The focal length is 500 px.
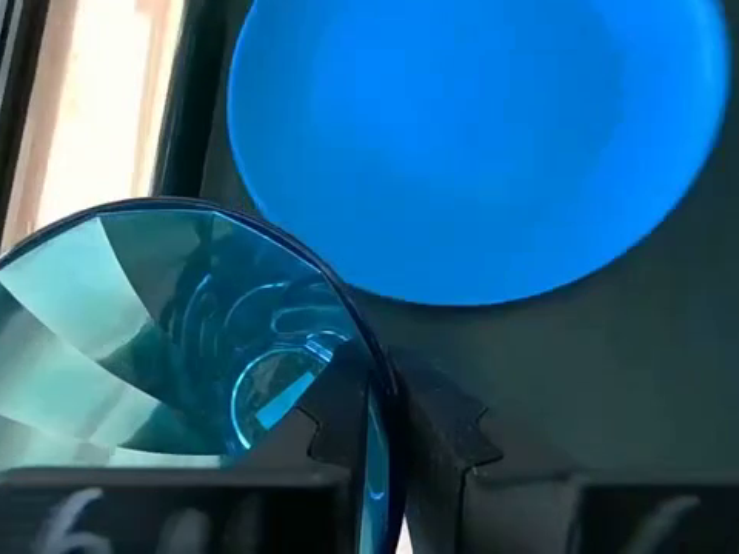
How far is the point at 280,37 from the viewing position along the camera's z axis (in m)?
0.29

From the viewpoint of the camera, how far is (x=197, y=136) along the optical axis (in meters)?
0.30

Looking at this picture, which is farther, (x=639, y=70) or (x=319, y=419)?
(x=639, y=70)

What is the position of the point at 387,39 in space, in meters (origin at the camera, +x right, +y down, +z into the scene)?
(0.010, -0.141, 0.298)

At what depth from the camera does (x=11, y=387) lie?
12.1 cm

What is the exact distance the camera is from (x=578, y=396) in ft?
0.82

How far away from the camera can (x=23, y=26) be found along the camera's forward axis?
33.4 cm

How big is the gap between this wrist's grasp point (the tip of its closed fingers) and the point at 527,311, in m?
0.17

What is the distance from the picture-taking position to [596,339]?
0.25 meters

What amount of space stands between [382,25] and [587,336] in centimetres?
21.1

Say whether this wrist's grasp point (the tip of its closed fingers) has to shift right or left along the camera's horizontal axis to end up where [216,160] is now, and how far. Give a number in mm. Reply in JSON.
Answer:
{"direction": "left", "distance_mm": 98}

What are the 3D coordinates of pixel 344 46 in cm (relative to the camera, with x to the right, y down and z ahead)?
(-1.6, -13.8, 30.0)

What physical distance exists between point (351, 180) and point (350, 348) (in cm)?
19.1

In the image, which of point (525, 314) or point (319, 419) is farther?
point (525, 314)

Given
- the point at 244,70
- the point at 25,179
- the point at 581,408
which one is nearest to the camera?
the point at 581,408

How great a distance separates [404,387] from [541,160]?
219mm

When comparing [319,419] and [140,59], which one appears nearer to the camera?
[319,419]

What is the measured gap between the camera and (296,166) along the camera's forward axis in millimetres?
279

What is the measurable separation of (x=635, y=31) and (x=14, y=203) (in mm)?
390

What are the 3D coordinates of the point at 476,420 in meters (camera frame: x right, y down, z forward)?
(0.015, 0.020, 0.071)

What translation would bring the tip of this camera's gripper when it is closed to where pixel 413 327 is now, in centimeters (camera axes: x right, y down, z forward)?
(2.0, 0.6, 15.7)

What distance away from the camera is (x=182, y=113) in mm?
296

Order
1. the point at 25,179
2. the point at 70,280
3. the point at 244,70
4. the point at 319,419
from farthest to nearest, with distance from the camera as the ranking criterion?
the point at 25,179 → the point at 244,70 → the point at 70,280 → the point at 319,419

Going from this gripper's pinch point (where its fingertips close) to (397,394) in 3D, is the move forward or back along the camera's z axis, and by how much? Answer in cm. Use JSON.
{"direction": "back", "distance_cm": 2.2}

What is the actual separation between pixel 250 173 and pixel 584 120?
0.18m

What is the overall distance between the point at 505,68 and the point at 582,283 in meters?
0.13

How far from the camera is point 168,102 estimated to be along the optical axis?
0.964 ft
